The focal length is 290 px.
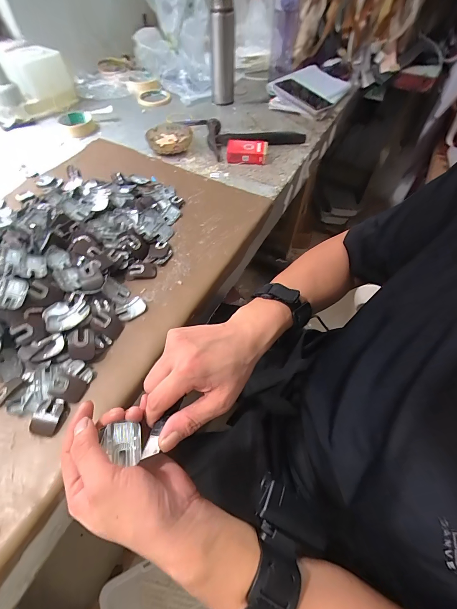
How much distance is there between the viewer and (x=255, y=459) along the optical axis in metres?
0.454

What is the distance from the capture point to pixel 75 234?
1.475 feet

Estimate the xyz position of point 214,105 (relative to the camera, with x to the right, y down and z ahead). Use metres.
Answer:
(-0.042, -0.579, 0.846)

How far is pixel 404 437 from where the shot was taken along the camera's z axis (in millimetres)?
231

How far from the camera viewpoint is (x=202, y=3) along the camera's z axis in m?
0.949

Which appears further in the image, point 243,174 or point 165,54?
point 165,54

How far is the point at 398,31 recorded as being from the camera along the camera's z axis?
31.91 inches

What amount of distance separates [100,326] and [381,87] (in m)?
1.065

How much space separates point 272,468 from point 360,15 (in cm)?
121.1

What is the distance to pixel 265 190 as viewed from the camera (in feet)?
1.945

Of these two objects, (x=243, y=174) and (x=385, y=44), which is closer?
(x=243, y=174)

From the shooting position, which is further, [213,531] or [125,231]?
[125,231]

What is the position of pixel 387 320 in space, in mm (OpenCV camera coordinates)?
(160, 16, 292)

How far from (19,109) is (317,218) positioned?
1241 millimetres

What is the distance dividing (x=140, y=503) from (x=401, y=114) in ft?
4.940

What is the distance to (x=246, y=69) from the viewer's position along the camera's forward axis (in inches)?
37.60

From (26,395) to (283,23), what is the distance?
3.632 feet

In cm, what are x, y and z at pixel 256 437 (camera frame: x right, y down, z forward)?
(4.5, 21.4, 46.7)

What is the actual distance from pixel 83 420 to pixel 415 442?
269 mm

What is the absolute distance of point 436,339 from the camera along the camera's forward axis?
0.764 feet

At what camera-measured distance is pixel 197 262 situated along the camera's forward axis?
0.479 metres

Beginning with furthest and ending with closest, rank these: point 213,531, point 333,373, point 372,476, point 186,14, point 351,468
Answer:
point 186,14 > point 333,373 > point 351,468 > point 372,476 > point 213,531

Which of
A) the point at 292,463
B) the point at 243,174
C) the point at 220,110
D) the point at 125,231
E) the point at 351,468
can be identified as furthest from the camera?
the point at 220,110
